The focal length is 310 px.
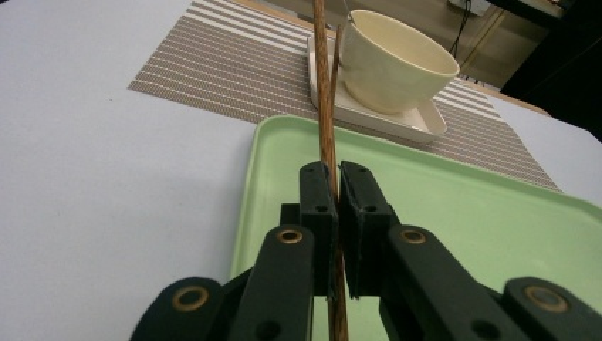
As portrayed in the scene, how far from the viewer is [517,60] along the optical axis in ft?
4.897

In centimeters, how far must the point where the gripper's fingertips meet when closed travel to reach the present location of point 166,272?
8.8

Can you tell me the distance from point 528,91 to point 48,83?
1554mm

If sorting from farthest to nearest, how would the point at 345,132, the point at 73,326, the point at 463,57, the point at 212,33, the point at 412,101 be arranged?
the point at 463,57 → the point at 212,33 → the point at 412,101 → the point at 345,132 → the point at 73,326

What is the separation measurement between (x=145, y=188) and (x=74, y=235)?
0.129 feet

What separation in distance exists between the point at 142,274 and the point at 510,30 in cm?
176.2

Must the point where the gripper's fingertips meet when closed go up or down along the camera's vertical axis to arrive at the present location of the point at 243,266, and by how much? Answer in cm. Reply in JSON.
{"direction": "down", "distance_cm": 4.1}

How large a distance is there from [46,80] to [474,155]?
0.381 meters

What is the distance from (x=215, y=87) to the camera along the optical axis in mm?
255

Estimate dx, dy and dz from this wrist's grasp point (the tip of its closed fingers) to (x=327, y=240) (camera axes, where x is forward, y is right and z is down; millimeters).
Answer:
(-35, -4, 11)

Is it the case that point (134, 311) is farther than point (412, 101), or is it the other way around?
point (412, 101)

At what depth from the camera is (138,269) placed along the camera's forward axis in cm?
13.7

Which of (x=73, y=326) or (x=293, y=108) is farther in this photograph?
(x=293, y=108)

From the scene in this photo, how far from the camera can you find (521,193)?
29.8 centimetres

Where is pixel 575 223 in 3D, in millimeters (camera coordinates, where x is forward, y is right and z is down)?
(298, 269, 53)

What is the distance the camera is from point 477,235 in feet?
0.766

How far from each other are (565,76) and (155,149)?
1504mm

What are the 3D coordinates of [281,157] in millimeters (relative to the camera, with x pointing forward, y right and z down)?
(219, -13, -9)

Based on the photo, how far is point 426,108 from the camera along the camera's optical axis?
34.2cm

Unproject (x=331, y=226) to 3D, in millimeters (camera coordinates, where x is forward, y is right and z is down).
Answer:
(77, 8, 14)

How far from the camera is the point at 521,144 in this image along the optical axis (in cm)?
40.1

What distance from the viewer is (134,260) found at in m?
0.139

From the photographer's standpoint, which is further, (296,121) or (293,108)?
(293,108)

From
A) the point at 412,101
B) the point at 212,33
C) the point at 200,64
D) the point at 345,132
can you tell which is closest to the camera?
the point at 345,132

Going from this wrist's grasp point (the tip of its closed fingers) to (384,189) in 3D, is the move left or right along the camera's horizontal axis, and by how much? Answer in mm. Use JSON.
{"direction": "right", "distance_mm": 53}

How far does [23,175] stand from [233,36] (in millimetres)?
244

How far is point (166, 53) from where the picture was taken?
264mm
